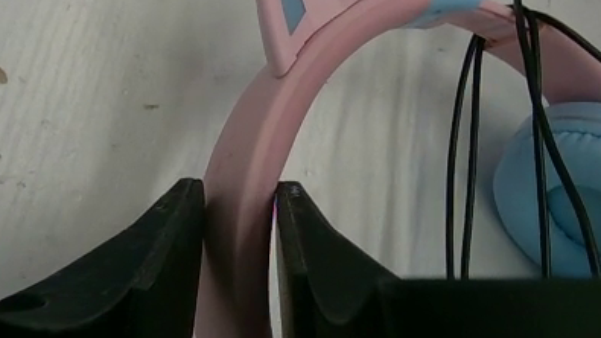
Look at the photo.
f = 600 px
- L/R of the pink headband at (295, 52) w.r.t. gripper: right
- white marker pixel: not in view
